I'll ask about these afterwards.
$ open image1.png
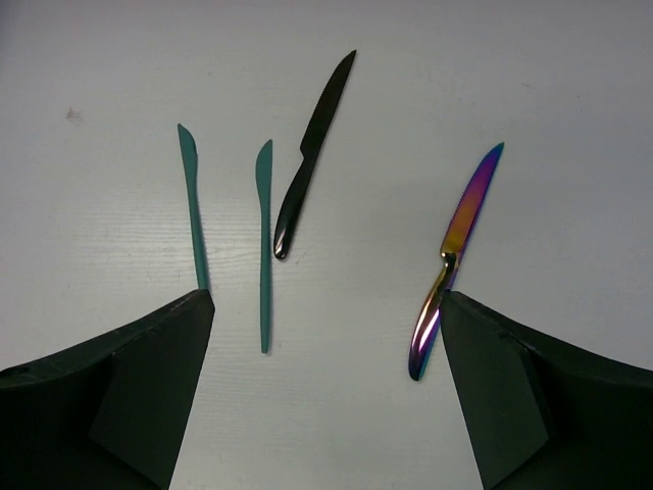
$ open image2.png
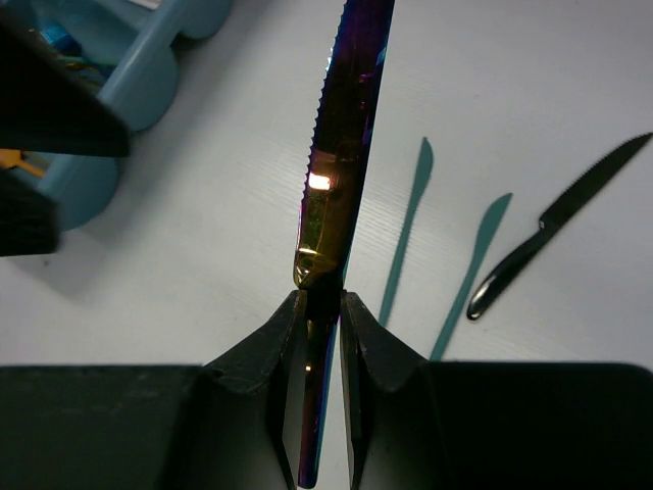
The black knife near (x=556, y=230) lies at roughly 13 in from the camera.
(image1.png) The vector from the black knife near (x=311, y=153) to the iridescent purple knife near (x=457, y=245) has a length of 6 in.
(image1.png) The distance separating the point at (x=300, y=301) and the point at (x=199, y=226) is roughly 4 in.
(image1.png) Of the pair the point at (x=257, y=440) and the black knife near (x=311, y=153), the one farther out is the black knife near (x=311, y=153).
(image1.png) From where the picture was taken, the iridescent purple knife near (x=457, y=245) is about 13 in away.
